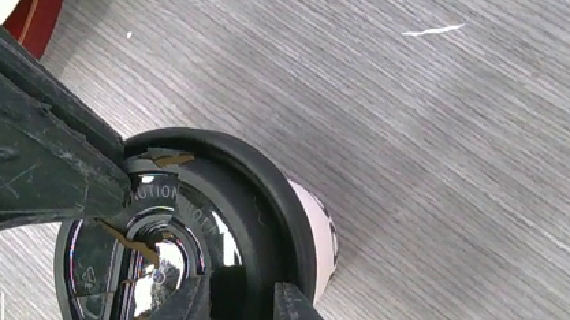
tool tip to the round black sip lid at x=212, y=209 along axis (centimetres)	1.9
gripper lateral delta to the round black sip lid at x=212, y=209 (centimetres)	left 0.8
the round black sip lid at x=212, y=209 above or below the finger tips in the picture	above
